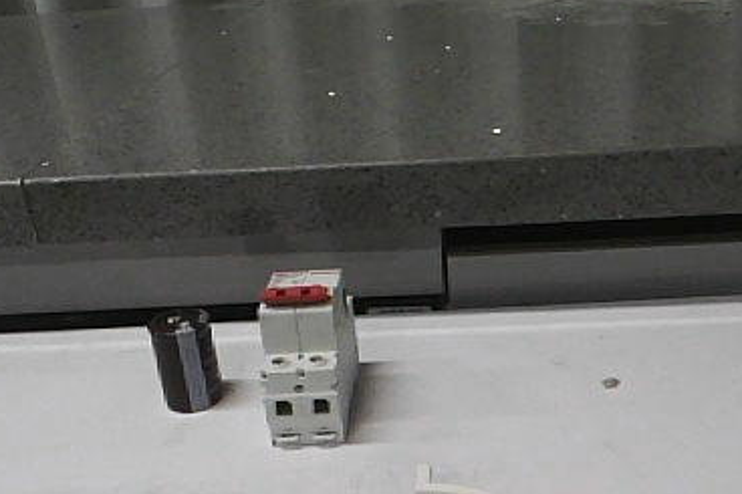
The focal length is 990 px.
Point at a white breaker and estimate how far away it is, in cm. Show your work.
Position in the image: (307, 309)
Edge pixels: (304, 271), (315, 444)
Size in pixels = √((315 - 304)² + (444 - 271)²) = 173 px
Real size ≈ 8.2 cm
Distance = focal length · real size / size in pixels = 990 · 8.2 / 173 = 46.9 cm
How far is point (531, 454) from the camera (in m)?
0.45
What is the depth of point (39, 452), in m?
0.48
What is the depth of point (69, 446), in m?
0.48
